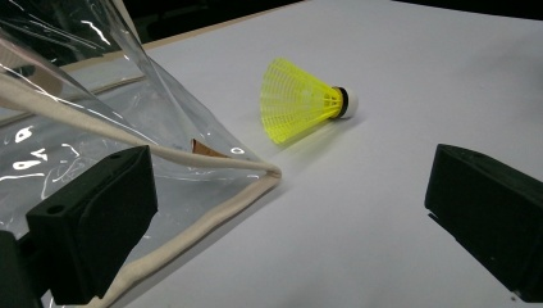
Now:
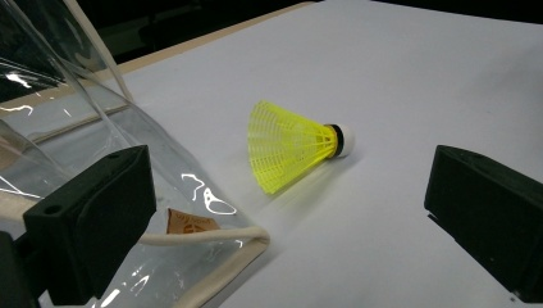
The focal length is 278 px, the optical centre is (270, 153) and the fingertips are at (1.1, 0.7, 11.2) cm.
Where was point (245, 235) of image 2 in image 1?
[259, 166]
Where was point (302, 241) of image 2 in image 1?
[310, 180]
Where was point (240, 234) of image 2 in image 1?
[255, 164]
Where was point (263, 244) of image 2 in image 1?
[275, 178]
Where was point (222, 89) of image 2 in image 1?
[234, 64]
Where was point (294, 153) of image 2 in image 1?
[302, 111]
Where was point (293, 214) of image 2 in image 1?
[302, 161]
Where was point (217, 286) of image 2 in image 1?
[235, 208]
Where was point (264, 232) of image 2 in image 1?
[276, 167]
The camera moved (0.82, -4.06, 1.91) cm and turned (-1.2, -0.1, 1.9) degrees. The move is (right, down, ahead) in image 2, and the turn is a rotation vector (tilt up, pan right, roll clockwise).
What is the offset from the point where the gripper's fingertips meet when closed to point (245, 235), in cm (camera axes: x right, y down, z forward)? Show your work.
Same point in image 1: (259, 166)
Lens distortion: small
With the camera's turn undone = (259, 166) rotated by (1.2, 0.1, -1.9) degrees = (260, 161)
Disparity in y = 161 - 235 = -74 px
Pixels from centre = 161 - 153 = 8 px
Depth = (focal length * move down - pixels from centre * move ahead) / disparity = (278 * (-4.06) - 8 * 1.91) / (-74) = (-1128.68 - 15.28) / (-74) = -1143.96 / (-74) = 15.5 cm
Right of the camera = (x - centre x) * depth / focal length = (245 - 270) * 15.5 / 278 = -1.4 cm
Down from the camera = (y - centre y) * depth / focal length = (235 - 153) * 15.5 / 278 = 4.6 cm
From the fingertips = (right, down, depth) - fingertips = (-1.4, 4.6, 15.5) - (1.1, 0.7, 11.2) = (-2.5, 3.9, 4.3) cm
Would the fingertips close on that exact spot? no
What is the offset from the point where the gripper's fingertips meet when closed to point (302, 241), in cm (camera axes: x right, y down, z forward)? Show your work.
Same point in image 1: (310, 180)
Lens distortion: small
With the camera's turn undone = (310, 180) rotated by (1.2, 0.1, -1.9) degrees = (311, 173)
Disparity in y = 173 - 241 = -68 px
Pixels from centre = 173 - 153 = 20 px
Depth = (focal length * move down - pixels from centre * move ahead) / disparity = (278 * (-4.06) - 20 * 1.91) / (-68) = (-1128.68 - 38.2) / (-68) = -1166.88 / (-68) = 17.2 cm
Right of the camera = (x - centre x) * depth / focal length = (302 - 270) * 17.2 / 278 = 2.0 cm
Down from the camera = (y - centre y) * depth / focal length = (241 - 153) * 17.2 / 278 = 5.4 cm
From the fingertips = (right, down, depth) - fingertips = (2.0, 5.4, 17.2) - (1.1, 0.7, 11.2) = (0.9, 4.7, 6.0) cm
Would the fingertips close on that exact spot? no
